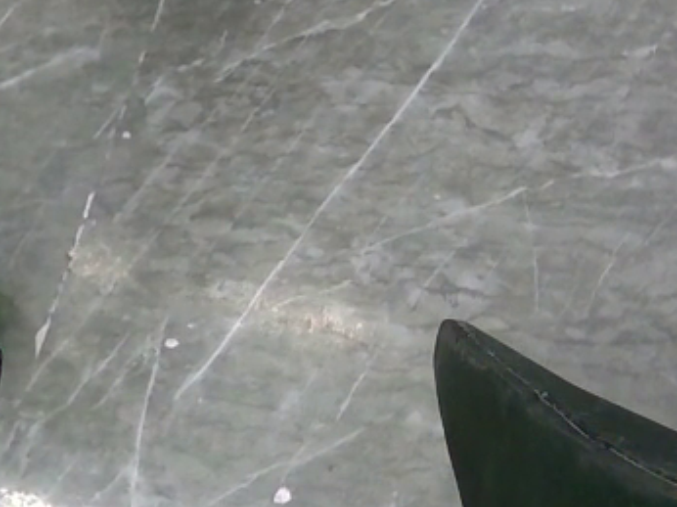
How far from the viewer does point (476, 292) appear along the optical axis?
41.8 cm

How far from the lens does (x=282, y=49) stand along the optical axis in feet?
1.581

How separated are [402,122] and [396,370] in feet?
0.470

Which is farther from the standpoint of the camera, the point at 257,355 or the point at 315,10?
the point at 315,10

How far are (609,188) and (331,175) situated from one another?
0.488 ft

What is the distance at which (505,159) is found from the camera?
436 mm

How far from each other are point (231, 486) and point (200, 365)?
0.069 metres

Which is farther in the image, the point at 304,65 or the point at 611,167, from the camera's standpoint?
the point at 304,65

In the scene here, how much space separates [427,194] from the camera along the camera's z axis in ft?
1.437

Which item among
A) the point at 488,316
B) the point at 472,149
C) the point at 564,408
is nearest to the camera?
the point at 564,408

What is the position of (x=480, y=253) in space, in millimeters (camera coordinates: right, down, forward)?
(74, 0, 424)

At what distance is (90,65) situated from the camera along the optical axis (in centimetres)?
50.7

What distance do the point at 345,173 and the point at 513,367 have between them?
1.109 feet

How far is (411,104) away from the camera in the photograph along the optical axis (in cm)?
45.5

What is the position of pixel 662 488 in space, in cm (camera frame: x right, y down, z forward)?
(3.0, 2.2, 7.5)

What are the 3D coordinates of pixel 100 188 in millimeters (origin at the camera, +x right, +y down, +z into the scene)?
(-152, -41, 478)

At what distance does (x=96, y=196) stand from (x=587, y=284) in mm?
293

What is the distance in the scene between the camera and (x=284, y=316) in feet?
1.422

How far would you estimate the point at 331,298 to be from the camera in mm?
431

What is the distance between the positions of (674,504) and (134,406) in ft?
1.303

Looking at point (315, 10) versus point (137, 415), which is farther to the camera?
point (315, 10)

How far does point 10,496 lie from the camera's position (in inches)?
17.05

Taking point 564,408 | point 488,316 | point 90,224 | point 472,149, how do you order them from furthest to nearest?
1. point 90,224
2. point 472,149
3. point 488,316
4. point 564,408
